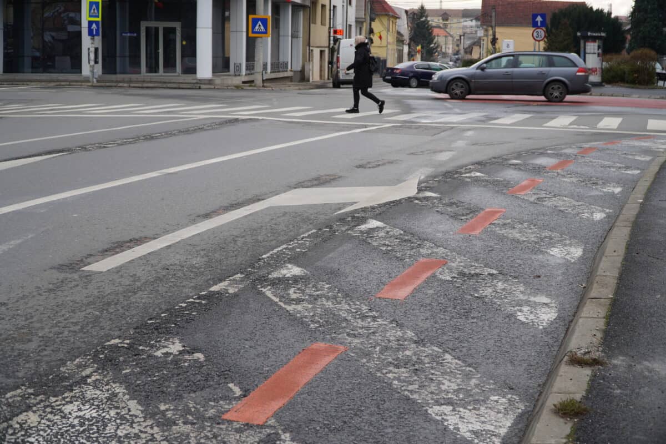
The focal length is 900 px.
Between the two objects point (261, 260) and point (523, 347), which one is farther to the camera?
point (261, 260)

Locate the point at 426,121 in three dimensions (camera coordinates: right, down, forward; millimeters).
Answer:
(1891, -2026, 18156)

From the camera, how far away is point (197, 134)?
14.9 metres

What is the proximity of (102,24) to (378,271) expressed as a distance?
37.8 m

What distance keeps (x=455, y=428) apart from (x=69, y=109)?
18742mm

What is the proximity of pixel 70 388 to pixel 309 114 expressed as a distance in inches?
644

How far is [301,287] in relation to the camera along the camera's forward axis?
18.1 feet

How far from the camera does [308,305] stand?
516cm

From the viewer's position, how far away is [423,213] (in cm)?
807

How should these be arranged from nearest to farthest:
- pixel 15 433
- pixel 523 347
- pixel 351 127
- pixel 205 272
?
pixel 15 433 < pixel 523 347 < pixel 205 272 < pixel 351 127

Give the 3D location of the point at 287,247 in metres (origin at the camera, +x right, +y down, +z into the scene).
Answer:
(-0.34, 0.19, 6.68)

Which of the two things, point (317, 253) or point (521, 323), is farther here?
point (317, 253)

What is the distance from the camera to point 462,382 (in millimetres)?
4031

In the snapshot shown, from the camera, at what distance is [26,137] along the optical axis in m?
14.1

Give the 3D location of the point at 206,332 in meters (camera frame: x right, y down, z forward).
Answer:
(-0.65, 0.57, 4.65)

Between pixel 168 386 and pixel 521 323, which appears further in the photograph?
pixel 521 323

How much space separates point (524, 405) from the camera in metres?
3.79

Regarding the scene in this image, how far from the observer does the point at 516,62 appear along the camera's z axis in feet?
87.6

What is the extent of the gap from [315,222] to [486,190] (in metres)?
2.59

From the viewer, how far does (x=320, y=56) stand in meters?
61.6

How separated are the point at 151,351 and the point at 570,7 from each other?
75.3 metres

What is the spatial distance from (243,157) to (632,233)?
6.09 metres

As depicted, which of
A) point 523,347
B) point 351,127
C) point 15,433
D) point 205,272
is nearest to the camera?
point 15,433
